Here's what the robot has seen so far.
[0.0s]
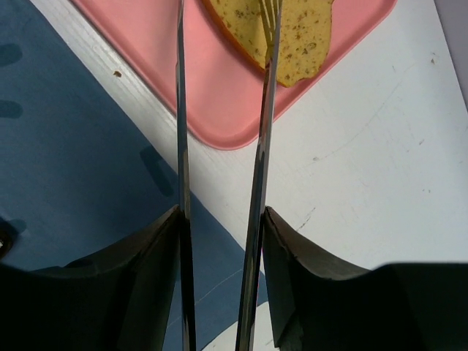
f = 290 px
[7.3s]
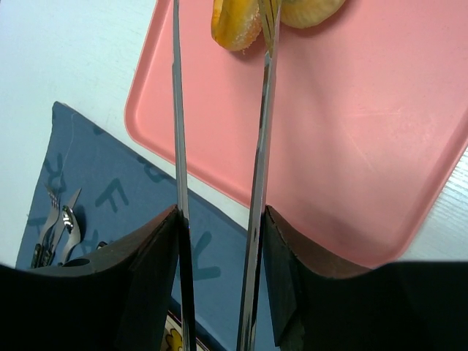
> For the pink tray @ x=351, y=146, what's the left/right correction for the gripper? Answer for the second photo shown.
3.7 inches to the right.
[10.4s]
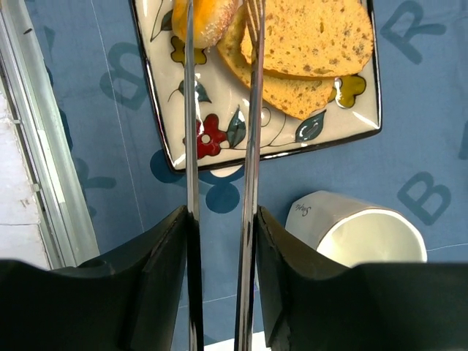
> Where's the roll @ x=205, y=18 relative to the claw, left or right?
Left.
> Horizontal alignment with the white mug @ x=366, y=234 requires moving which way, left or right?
Right.
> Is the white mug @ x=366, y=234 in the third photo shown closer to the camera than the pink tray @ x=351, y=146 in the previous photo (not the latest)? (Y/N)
N.
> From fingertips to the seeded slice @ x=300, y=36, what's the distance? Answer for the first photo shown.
About 5.7 inches.
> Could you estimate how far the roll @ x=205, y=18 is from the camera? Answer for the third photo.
About 7.8 inches.
